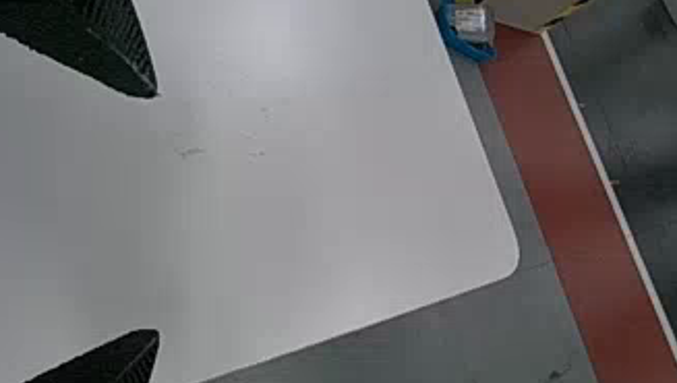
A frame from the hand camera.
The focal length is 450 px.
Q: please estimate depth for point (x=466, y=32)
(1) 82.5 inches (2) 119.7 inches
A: 1
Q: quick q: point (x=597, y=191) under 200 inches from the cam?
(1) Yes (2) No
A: 1
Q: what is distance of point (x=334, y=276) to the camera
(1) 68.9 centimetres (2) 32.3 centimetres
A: 2
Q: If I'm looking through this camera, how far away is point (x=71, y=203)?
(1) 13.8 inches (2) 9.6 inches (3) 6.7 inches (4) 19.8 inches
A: 2
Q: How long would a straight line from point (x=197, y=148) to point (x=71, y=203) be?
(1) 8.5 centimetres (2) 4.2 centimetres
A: 1
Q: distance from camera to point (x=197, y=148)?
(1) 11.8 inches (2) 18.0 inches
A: 1
